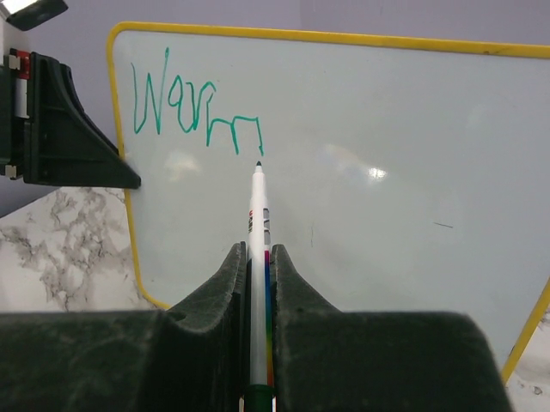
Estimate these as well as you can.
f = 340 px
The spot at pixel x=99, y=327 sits 3 cm from the camera.
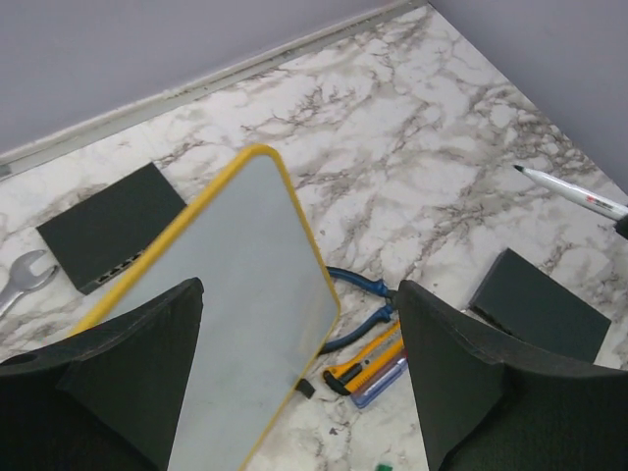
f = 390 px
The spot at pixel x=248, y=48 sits 63 cm from the camera.
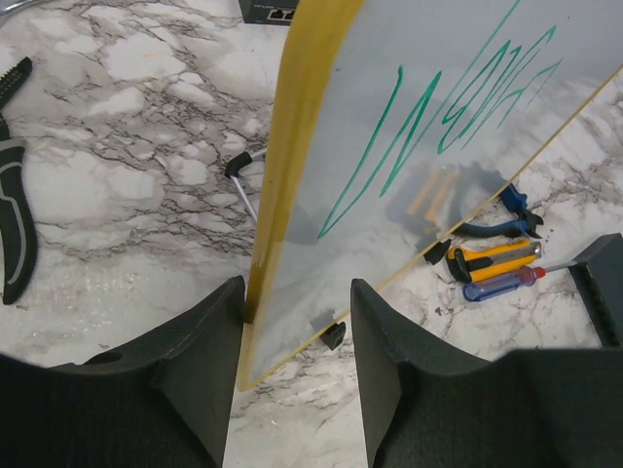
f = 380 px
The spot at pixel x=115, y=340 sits 26 cm from the camera.
